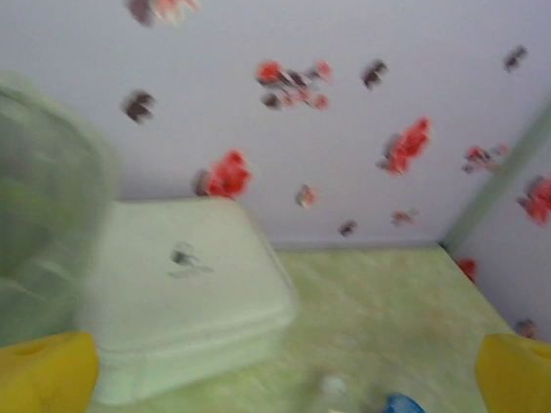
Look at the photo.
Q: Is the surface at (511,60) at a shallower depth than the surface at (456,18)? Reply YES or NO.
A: NO
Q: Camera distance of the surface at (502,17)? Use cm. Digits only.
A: 57
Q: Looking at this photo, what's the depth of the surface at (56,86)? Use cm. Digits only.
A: 43
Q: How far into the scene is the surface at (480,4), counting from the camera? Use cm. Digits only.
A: 54
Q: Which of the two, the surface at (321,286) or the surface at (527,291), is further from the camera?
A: surface at (527,291)
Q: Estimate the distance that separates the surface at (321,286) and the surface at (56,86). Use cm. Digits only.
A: 48
